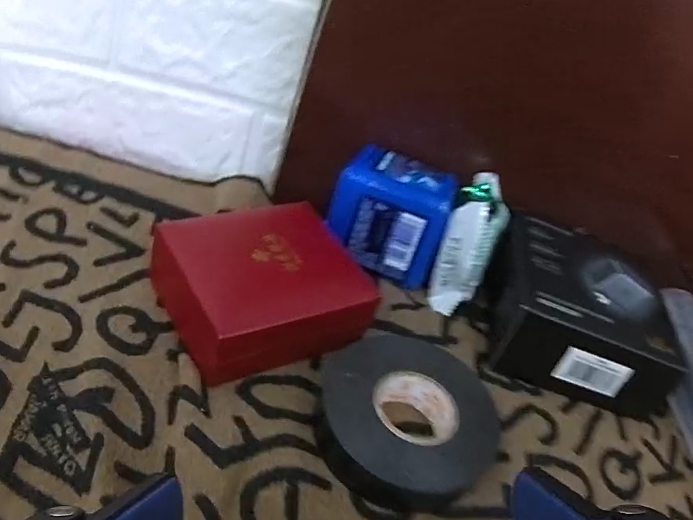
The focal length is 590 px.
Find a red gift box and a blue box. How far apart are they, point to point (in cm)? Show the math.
Red gift box: pixel (257, 291), depth ~ 23.6 cm
Blue box: pixel (389, 206), depth ~ 28.9 cm
Offset across the image ~ 7.4 cm
Depth offset = 28.9 - 23.6 = 5.3 cm
Straight-line distance = sqrt(offset across the image**2 + depth offset**2) = sqrt(7.4**2 + 5.3**2) = 9.1 cm
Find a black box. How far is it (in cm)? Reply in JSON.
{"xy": [582, 326], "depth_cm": 26.5}
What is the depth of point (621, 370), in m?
0.27
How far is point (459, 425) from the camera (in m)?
0.24
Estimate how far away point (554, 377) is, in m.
0.28
